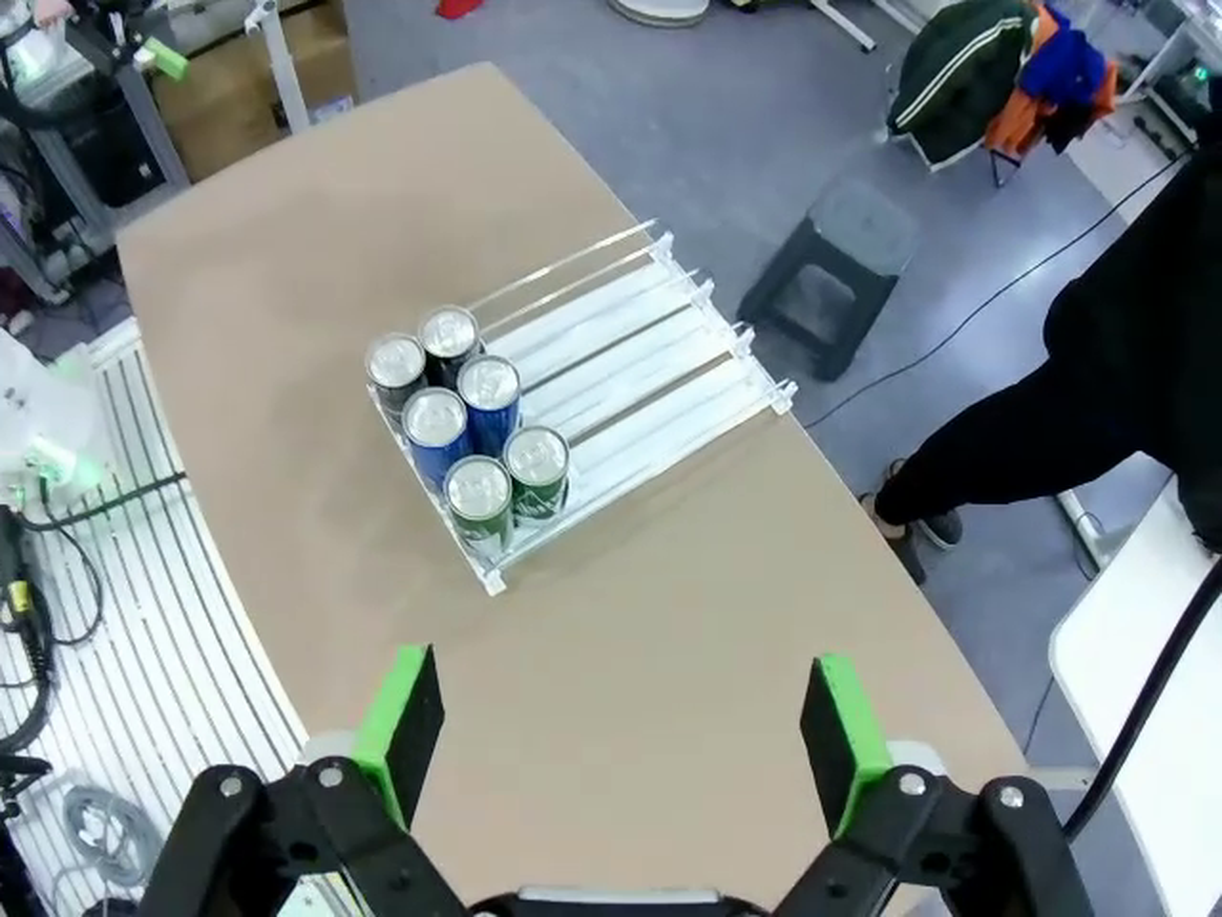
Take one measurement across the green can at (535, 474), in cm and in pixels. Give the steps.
Real span ≈ 4.4 cm
Opposite edges: (510, 474), (568, 474)
Span in the image = 568 - 510 = 58 px
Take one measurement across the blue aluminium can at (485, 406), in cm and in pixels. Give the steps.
Real span ≈ 4.2 cm
Opposite edges: (466, 406), (518, 406)
Span in the image = 518 - 466 = 52 px
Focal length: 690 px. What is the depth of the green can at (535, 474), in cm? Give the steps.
Depth = focal length * real span / span in the image = 690 * 4.4 / 58 = 52.3 cm
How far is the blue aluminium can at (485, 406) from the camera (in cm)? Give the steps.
Depth = focal length * real span / span in the image = 690 * 4.2 / 52 = 55.7 cm
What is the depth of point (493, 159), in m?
0.811
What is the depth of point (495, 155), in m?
0.815
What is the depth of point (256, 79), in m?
1.482
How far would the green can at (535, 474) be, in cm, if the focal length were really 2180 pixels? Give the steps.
Depth = focal length * real span / span in the image = 2180 * 4.4 / 58 = 165.4 cm
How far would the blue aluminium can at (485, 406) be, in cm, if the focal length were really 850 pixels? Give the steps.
Depth = focal length * real span / span in the image = 850 * 4.2 / 52 = 68.7 cm
